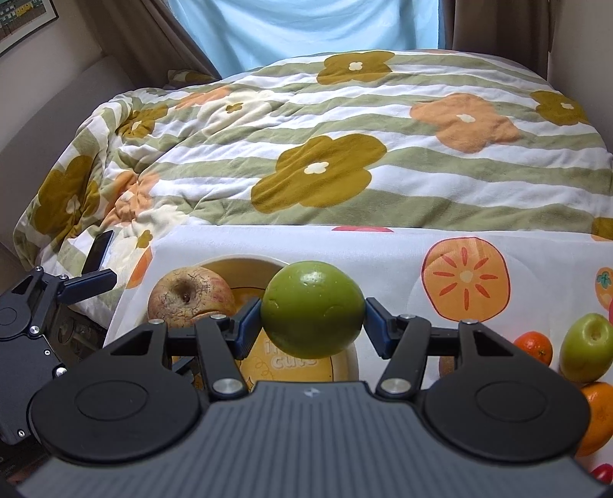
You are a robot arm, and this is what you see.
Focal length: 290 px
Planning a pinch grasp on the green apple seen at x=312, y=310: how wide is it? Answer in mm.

48 mm

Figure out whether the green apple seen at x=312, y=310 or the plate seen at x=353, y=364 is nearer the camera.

The green apple

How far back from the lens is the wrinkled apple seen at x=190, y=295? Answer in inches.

7.6 in

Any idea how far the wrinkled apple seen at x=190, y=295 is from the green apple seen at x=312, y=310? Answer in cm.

11.7 cm

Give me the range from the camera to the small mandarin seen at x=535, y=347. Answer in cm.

14.3 cm

